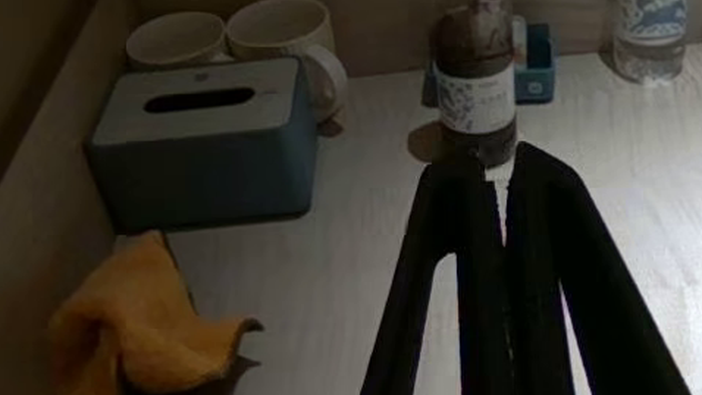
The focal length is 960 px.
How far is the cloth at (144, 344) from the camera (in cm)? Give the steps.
Actual size ≈ 10.5 cm
Edge pixels: (68, 300), (210, 383)
Apparent size = √((210 − 68)² + (383 − 300)²) = 164 px
Depth = focal length × actual size / apparent size = 960 × 10.5 / 164 = 61.5 cm
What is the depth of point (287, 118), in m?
0.728
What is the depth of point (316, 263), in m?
0.737
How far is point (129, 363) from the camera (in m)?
0.588
